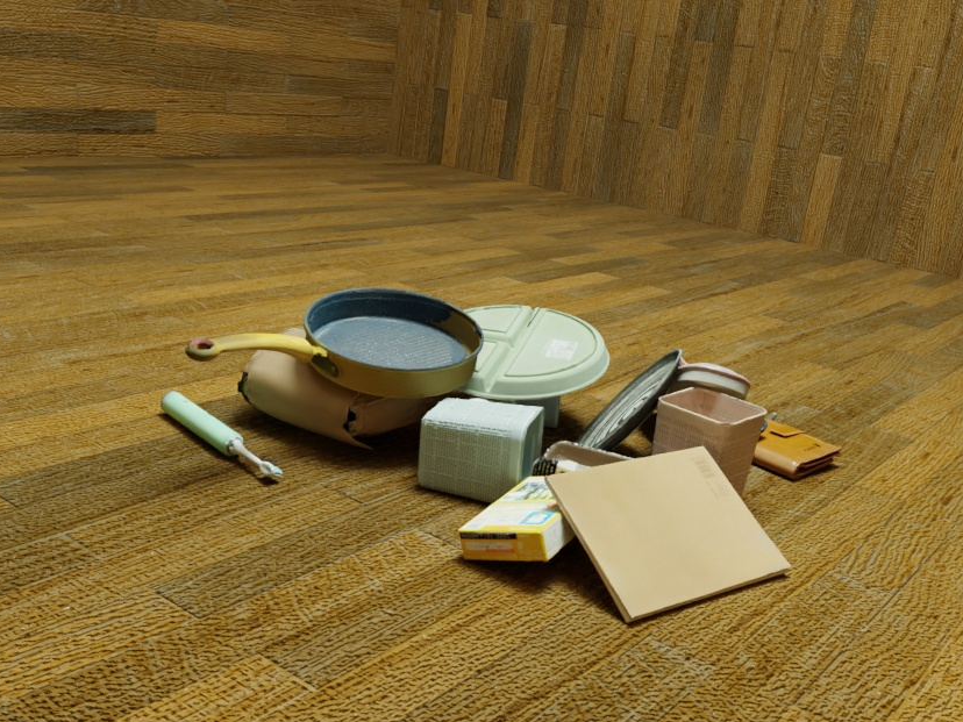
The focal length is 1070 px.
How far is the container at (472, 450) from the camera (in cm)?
109.8
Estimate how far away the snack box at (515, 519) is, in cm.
98.1
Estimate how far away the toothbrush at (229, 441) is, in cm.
112.4
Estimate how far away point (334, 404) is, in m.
1.16
